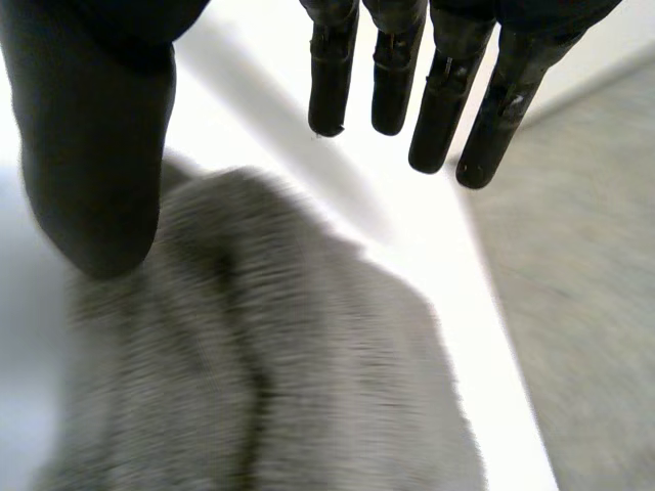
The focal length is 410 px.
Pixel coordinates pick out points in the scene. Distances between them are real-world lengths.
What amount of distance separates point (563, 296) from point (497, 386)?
0.208 meters

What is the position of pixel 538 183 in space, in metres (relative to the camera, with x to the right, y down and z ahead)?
(0.390, -0.106, 0.727)

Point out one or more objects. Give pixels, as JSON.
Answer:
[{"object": "towel", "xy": [267, 358]}]

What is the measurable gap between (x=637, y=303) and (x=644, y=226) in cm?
11.9

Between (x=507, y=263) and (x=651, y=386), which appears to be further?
(x=507, y=263)

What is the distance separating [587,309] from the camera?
592 millimetres

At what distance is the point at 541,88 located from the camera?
2.401 feet

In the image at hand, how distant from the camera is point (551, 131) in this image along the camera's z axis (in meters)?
0.756

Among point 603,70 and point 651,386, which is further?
point 603,70

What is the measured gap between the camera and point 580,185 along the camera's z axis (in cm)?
67.5

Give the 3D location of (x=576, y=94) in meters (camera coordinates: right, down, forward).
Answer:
(0.473, -0.276, 0.747)

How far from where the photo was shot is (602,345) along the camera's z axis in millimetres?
562

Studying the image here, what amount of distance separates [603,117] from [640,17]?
0.521 ft

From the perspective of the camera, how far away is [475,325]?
0.552 metres

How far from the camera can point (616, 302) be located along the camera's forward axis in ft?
1.879

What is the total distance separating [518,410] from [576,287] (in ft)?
0.708

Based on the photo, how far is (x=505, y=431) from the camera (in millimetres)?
472
